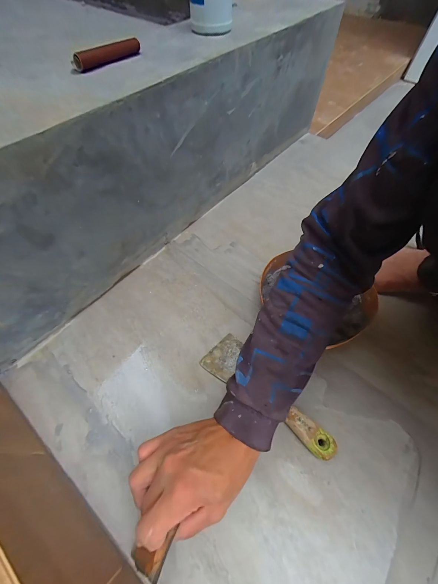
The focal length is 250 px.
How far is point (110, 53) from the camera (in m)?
0.334
